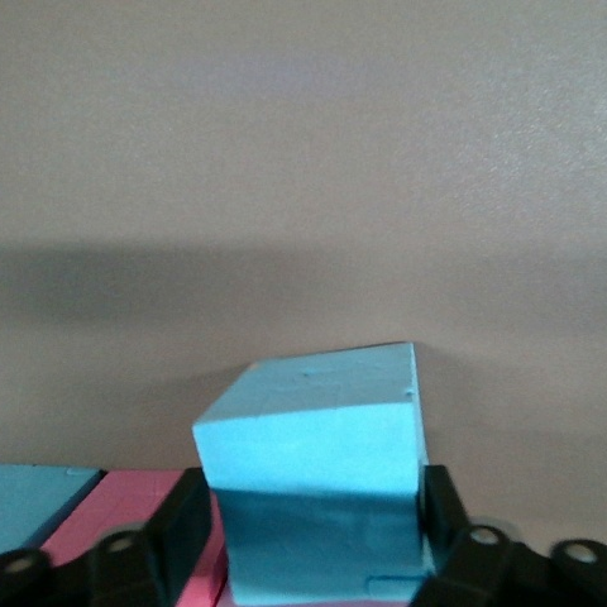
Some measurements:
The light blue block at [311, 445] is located 38 mm from the end effector's fingertips.
